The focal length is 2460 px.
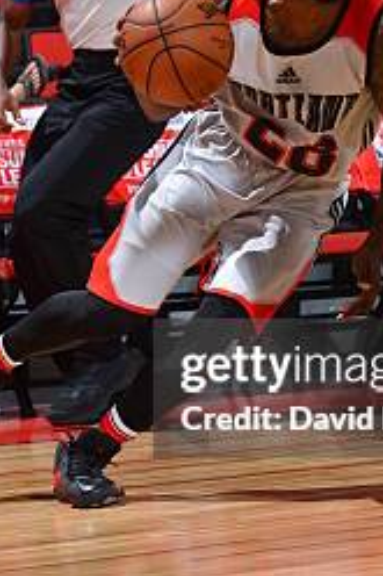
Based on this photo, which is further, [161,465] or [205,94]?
[161,465]

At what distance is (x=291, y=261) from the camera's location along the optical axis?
215 inches

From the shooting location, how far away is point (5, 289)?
7959 mm

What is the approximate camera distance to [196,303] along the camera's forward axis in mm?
8527

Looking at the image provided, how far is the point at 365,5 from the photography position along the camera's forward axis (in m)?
5.25

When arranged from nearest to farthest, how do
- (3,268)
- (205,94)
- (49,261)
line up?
(205,94)
(49,261)
(3,268)

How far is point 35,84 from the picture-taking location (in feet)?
22.0

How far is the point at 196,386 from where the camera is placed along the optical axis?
7068 millimetres

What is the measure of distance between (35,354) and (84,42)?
1.01 m

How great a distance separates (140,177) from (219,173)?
2737mm

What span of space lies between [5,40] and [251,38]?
1.27m

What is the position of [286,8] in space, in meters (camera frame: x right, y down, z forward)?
(0.20, -0.60, 5.23)

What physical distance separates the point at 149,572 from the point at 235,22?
1.28m

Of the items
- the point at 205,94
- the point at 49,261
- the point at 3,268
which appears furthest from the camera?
the point at 3,268

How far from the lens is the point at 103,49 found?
618 centimetres

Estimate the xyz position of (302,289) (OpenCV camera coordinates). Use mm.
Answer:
(386, 4, 8514)

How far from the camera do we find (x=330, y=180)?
17.9ft

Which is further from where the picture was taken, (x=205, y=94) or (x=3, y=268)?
(x=3, y=268)

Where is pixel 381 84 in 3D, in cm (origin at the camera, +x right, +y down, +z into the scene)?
(41, -43, 523)

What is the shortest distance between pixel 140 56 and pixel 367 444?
195 cm

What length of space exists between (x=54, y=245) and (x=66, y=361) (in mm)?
485

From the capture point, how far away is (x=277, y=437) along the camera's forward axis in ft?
22.8
